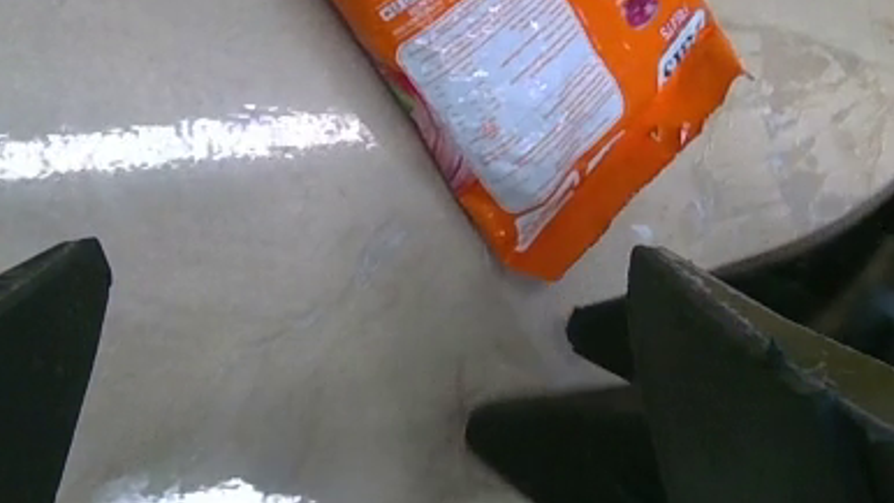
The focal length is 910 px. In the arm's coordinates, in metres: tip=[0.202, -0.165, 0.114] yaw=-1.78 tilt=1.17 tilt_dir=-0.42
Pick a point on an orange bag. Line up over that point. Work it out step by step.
Orange bag: at (519, 3)
Going straight down, the gripper lands at: (203, 309)
Offset right in the picture ≈ 0.079 m
Offset up in the picture ≈ 0.088 m
Picture right, in the arm's axes = (cos(yaw), sin(yaw)) = (cos(-1.78), sin(-1.78)) = (-0.208, -0.978)
Picture up, in the arm's axes = (-sin(yaw), cos(yaw)) = (0.978, -0.208)
Move = offset right × picture right + offset up × picture up = 0.079 × (-0.208, -0.978) + 0.088 × (0.978, -0.208) = (0.070, -0.096) m
Target = tip + move = (0.202, -0.165) + (0.070, -0.096) = (0.272, -0.261) m
Length of the move = √(0.070² + (-0.096)²) = 0.119 m
Lined up before the move (within 0.02 m)? 0.119 ≥ 0.02, so no
